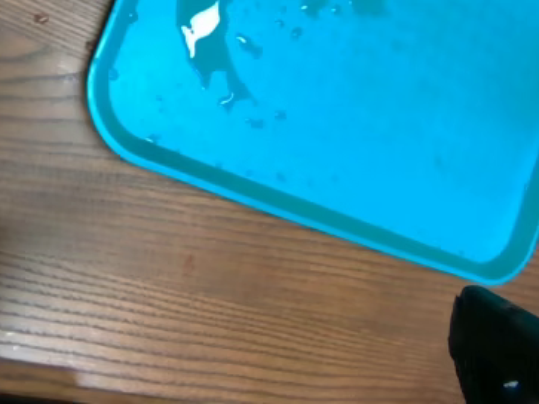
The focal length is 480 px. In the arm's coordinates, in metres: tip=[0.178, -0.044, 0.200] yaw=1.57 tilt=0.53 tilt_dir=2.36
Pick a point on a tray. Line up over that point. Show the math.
Tray: pixel (349, 49)
Spot straight below the gripper: (79, 163)
Gap right in the picture ~ 0.188 m
Gap up in the picture ~ 0.076 m
Picture right, in the arm's axes = (cos(yaw), sin(yaw)) = (cos(1.57), sin(1.57)) = (0.001, 1.000)
Picture up, in the arm's axes = (-sin(yaw), cos(yaw)) = (-1.000, 0.001)
Move = gap right * picture right + gap up * picture up = 0.188 * (0.001, 1.000) + 0.076 * (-1.000, 0.001) = (-0.076, 0.188) m
Target = tip + move = (0.178, -0.044) + (-0.076, 0.188) = (0.102, 0.144) m
Length of the move = sqrt((-0.076)**2 + 0.188**2) = 0.203 m
Lined up already (within 0.02 m)? 0.203 >= 0.02, so no
